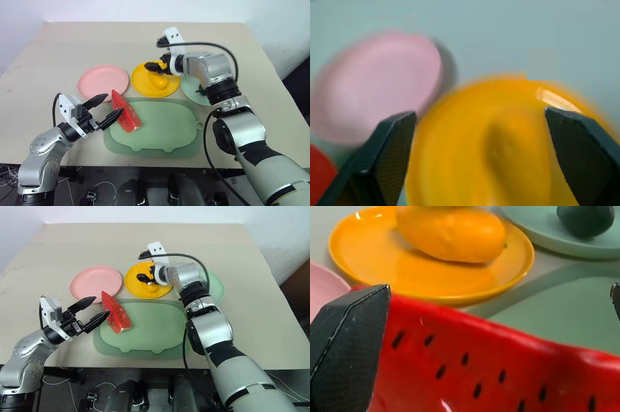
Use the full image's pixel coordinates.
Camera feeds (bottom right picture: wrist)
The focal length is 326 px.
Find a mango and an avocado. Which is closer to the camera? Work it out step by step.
Mango: pixel (450, 227), depth ~ 28.1 cm
Avocado: pixel (585, 214), depth ~ 36.9 cm
Depths: 28.1 < 36.9
Answer: mango
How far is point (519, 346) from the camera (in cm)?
11.9
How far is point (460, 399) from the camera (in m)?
0.117
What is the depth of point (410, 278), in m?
0.274
